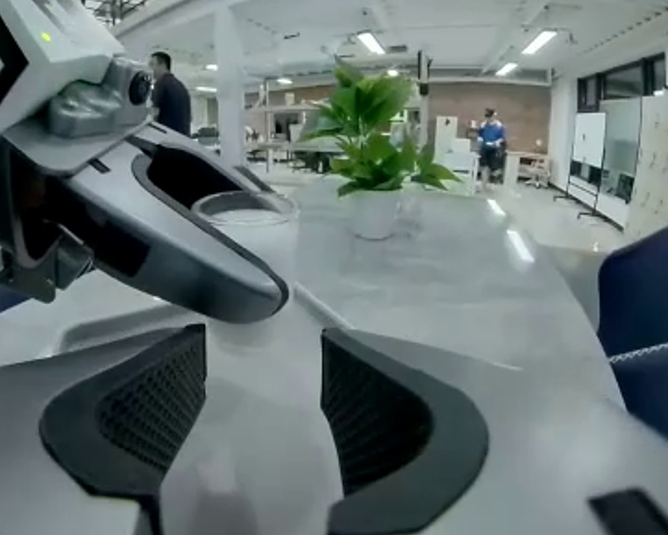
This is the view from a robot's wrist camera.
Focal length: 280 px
- Tell me the distance from the camera to the surface at <21, 147>.
- 5.2 cm.
- By what amount is the surface at <413, 161> deeper than the surface at <328, 124>?
- 7.0 cm.
- Between the surface at <21, 147> and the surface at <160, 236>, how far is it?
- 6.4 cm.
- Work out whether the surface at <187, 286> or the surface at <376, 200> is the more distant one.
- The surface at <376, 200>.
- Calculate the distance from the surface at <302, 450> to the surface at <376, 200>.
- 40.6 cm.
